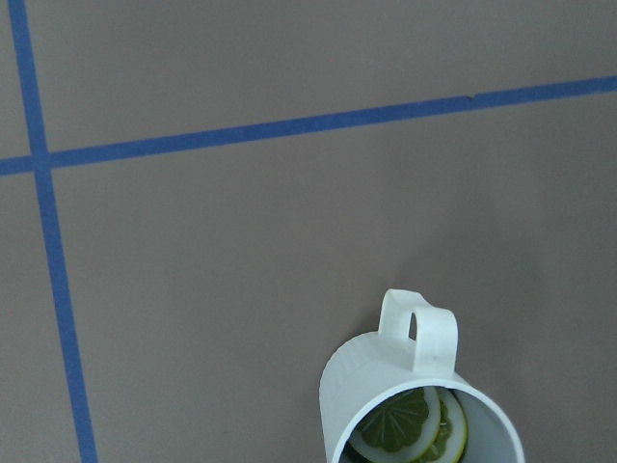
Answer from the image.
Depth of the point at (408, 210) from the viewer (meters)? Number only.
0.282
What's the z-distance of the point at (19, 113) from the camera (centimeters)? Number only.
26.8
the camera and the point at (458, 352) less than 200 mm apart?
No.
